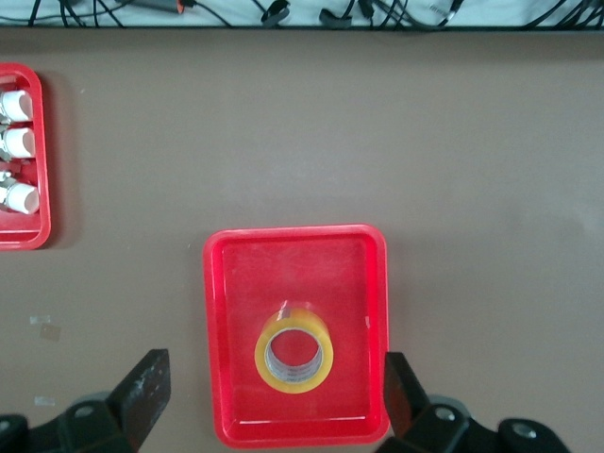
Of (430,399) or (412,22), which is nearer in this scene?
(412,22)

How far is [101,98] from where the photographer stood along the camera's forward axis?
0.543 m

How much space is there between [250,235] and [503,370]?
0.446 meters

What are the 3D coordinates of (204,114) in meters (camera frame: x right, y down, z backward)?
(-0.150, -0.170, -0.545)

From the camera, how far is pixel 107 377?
57.1 centimetres

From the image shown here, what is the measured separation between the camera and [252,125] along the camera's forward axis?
0.545 metres

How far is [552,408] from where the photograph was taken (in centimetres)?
57.1

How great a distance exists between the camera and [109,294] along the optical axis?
562mm

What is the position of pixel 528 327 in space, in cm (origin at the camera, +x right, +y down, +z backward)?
(35.0, 15.6, -56.3)

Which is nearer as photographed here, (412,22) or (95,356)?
(412,22)

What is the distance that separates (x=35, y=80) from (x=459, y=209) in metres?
0.646

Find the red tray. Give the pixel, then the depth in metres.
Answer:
(295, 241), 0.553 metres

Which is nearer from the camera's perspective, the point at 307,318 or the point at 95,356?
the point at 307,318

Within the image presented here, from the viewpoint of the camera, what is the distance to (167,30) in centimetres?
53.7

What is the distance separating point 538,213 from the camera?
55.2cm

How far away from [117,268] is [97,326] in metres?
0.097

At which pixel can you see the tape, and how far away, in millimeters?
(293,356), 567 millimeters

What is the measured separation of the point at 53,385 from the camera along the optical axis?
0.571 meters

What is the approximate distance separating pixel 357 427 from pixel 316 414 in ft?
0.213
